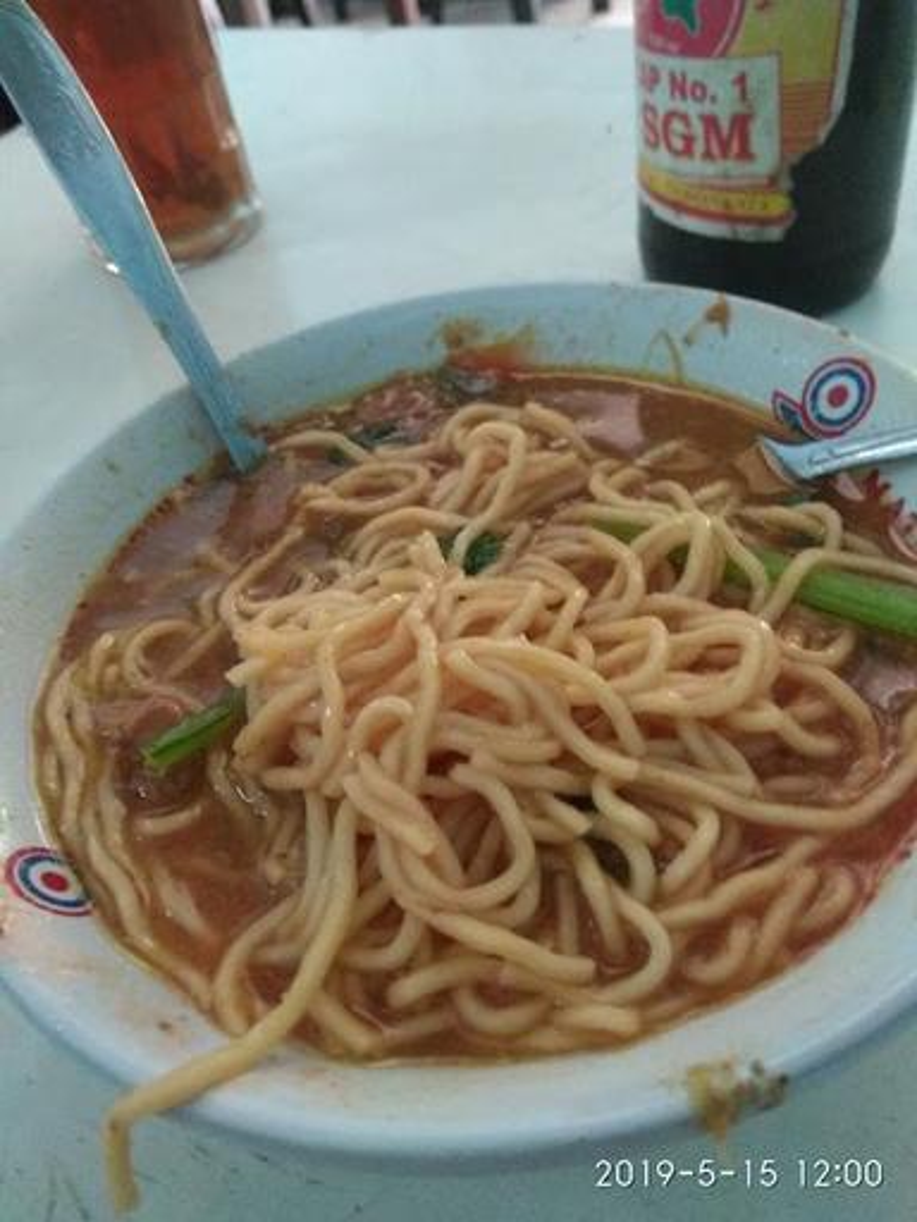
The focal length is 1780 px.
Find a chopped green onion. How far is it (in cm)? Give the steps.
Position in the image: (194, 733)
Endpoints: (146, 764), (244, 700)
Span in the image = sqrt((244 - 146)**2 + (764 - 700)**2) = 117 px
Real span ~ 2.2 cm
Distance = focal length * real span / span in the image = 1780 * 2.2 / 117 = 33.5 cm
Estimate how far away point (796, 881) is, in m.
0.307
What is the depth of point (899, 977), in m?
0.268
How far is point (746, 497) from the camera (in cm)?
37.9
